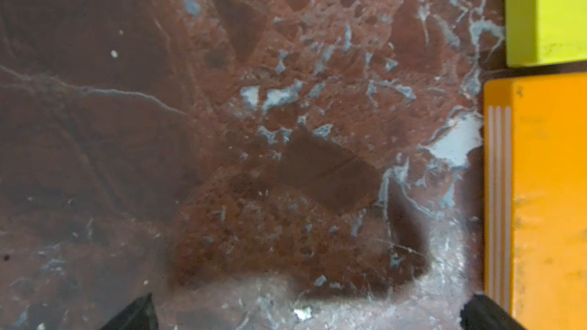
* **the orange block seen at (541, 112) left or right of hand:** Right
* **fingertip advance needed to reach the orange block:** 23 mm
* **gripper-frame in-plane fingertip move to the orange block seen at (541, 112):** Right: 68 mm, then up: 53 mm
